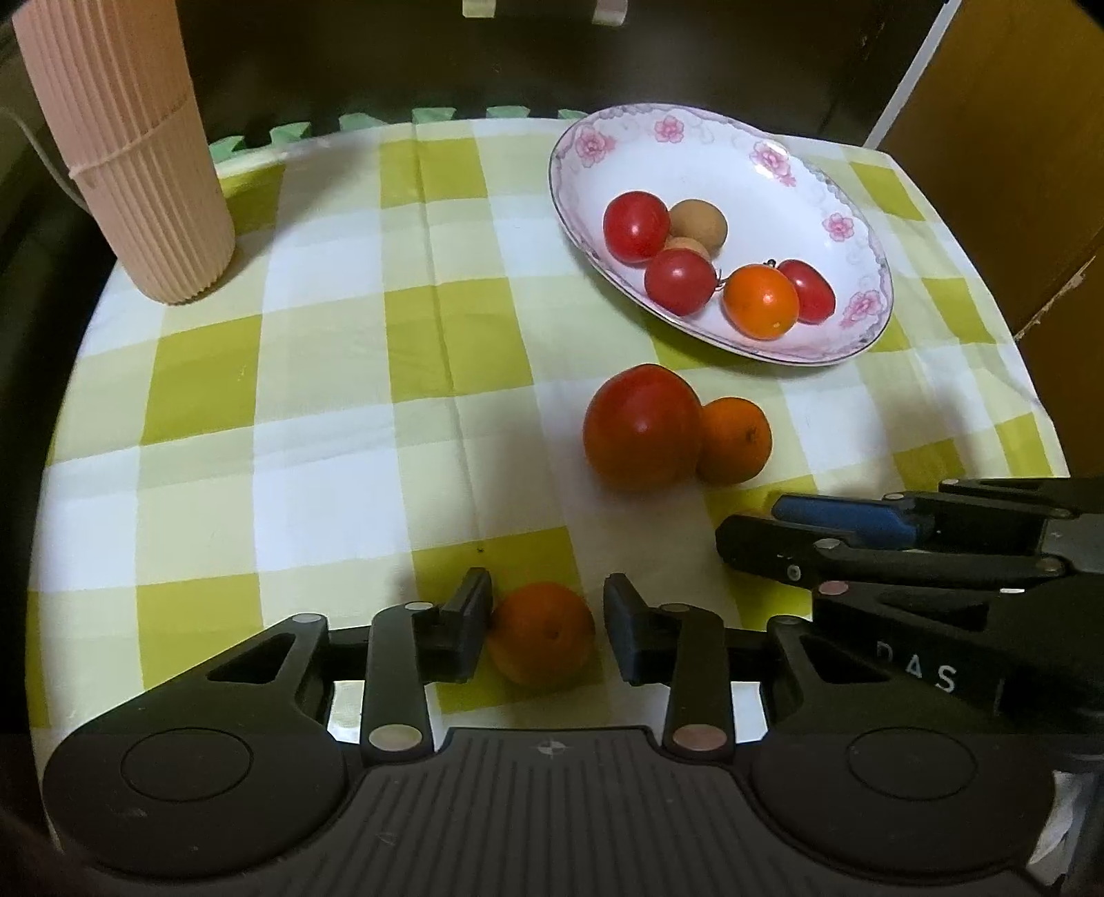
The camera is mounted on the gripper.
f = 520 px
Question: Does the big red-orange tomato near (642, 425) measure less than 4 inches from side to side? Reply YES or NO.
Answer: YES.

Question: The small orange near (733, 425) or the white floral bowl: which one is farther away from the camera? Answer in a sentence.
Answer: Of the pair the small orange near (733, 425) and the white floral bowl, the one farther out is the white floral bowl.

Question: how far away is the big red-orange tomato near (642, 425) from the camera in this shot
Measure in inches. Answer in a sentence.
Answer: In this image, the depth of the big red-orange tomato near (642, 425) is roughly 6.4 inches.

